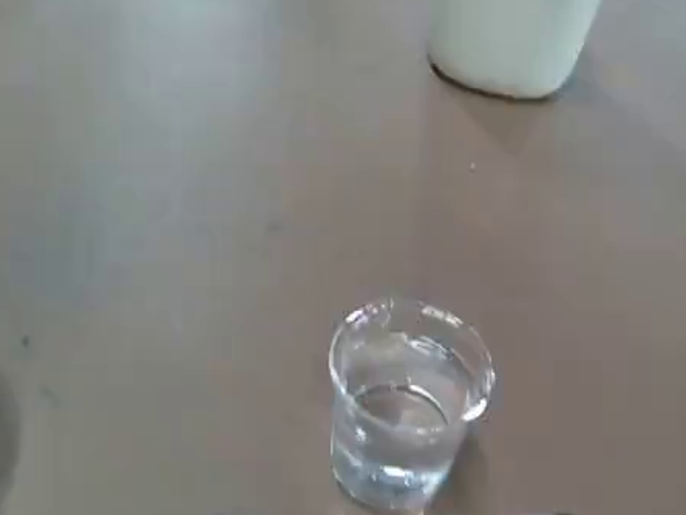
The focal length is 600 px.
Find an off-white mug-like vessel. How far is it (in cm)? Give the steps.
Location: (519, 17)
Endpoints: (430, 32), (587, 32)
Size in the image = 587 - 430 = 157 px
Physical size: about 12.2 cm
Distance from the camera = focal length * physical size / size in the image = 600 * 12.2 / 157 = 46.6 cm
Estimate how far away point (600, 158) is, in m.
0.457
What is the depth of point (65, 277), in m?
0.298
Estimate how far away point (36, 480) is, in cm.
23.3
